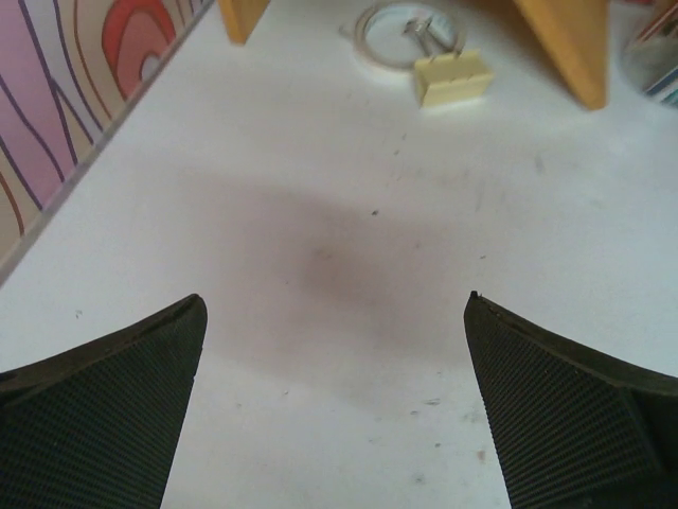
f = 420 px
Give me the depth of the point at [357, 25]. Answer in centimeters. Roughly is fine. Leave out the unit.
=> 35
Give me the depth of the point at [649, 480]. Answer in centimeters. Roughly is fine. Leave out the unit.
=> 7
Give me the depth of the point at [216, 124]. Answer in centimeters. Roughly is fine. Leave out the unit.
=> 32
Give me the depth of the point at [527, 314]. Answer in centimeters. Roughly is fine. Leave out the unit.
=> 25
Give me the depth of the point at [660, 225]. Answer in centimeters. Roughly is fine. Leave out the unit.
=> 27
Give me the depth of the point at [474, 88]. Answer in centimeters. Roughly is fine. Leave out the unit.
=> 31
